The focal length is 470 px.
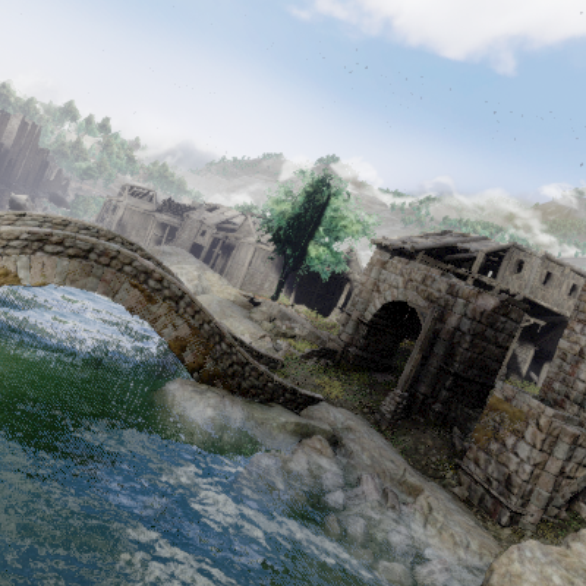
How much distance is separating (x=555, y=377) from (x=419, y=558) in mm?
8244

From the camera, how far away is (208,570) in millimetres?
10458

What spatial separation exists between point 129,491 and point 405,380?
11.9 metres

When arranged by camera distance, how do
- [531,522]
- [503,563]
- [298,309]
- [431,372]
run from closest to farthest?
[503,563] < [531,522] < [431,372] < [298,309]

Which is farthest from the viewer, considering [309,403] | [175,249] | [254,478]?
[175,249]

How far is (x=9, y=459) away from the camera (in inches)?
430

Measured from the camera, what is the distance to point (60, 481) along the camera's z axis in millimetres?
11077

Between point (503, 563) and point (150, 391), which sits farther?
point (150, 391)

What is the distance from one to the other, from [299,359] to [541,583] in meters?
14.9

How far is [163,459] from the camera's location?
13.8m

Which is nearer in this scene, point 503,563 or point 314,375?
point 503,563

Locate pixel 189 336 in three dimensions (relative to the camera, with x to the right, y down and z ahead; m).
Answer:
(-3.72, 1.49, 16.53)

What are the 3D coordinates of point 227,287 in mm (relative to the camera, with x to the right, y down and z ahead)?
(-5244, -487, 36442)

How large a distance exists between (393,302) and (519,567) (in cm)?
1427

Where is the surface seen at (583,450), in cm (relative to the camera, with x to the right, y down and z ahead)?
(847, 453, 1590)

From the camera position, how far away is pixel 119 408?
51.1ft

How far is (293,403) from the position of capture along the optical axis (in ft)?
63.9

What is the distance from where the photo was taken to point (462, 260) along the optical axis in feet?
112

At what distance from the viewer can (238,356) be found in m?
17.7

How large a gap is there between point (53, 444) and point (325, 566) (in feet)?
24.3

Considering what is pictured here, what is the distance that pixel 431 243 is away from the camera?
34.3 metres

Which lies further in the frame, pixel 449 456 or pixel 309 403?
pixel 309 403

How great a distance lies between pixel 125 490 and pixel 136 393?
5.63 metres
